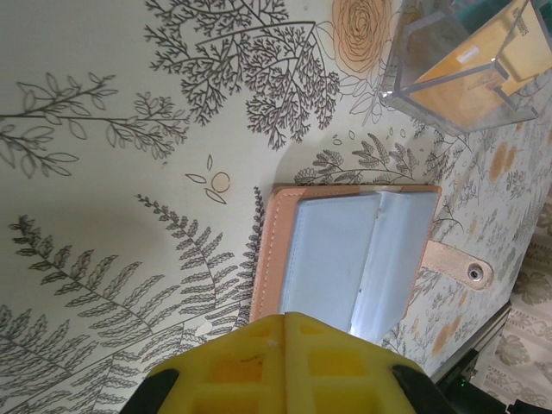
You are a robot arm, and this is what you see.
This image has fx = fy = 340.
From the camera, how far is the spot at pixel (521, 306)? 66.5 cm
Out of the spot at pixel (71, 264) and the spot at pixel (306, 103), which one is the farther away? the spot at pixel (306, 103)
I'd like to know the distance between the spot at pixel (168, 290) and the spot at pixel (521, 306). 77.8 cm
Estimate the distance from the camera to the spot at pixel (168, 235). 10.8 cm
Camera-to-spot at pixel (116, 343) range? 10.6 cm
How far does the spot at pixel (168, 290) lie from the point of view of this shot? 11.4 cm
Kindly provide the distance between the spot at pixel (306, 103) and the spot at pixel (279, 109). 1.4 cm
